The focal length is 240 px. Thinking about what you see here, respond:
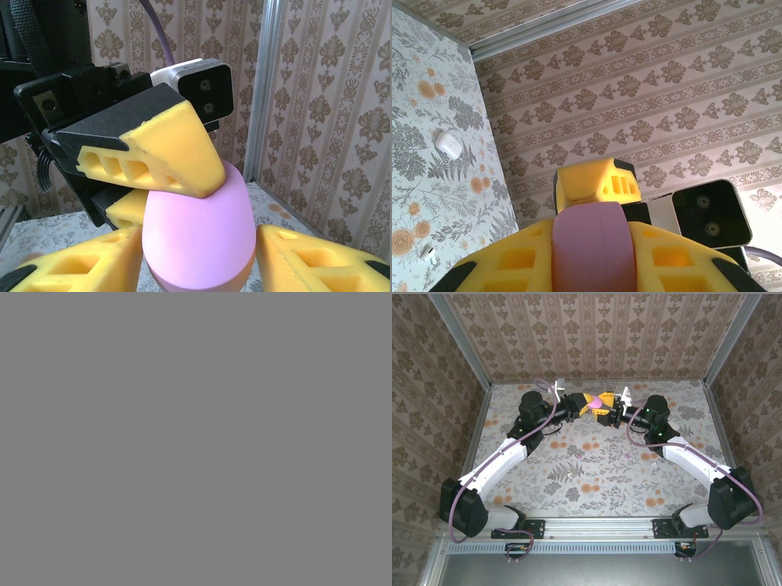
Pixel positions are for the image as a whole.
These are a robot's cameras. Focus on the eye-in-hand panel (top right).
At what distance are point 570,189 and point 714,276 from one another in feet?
0.23

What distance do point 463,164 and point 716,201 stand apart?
0.54 m

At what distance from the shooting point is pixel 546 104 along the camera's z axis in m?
0.75

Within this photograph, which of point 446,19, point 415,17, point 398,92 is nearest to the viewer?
point 398,92

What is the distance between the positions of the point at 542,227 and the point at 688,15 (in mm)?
787

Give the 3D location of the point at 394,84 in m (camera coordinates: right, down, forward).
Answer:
(-0.356, -0.114, 0.429)

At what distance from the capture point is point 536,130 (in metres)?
0.76

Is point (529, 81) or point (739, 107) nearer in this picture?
point (739, 107)

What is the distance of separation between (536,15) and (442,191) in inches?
21.52

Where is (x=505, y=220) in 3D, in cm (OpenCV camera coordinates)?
(-23.0, 20.5, 65.3)

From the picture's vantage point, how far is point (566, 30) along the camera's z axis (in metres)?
0.73

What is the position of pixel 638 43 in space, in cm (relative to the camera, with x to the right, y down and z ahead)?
(14.9, -30.7, 70.4)

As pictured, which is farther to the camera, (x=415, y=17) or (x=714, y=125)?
(x=714, y=125)

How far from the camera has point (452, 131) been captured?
0.54m

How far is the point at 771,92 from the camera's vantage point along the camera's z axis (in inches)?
25.74

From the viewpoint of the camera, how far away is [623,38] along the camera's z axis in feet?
2.33

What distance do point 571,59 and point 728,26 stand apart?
46.1 centimetres

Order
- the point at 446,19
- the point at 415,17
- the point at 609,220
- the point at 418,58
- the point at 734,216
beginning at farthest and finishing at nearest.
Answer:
the point at 446,19 → the point at 415,17 → the point at 418,58 → the point at 734,216 → the point at 609,220

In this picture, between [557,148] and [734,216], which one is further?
[557,148]

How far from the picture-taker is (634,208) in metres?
0.17

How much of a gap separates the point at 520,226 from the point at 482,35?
61.3cm

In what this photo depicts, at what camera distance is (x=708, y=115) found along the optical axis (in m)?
0.68

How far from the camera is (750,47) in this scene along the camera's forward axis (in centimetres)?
66.0
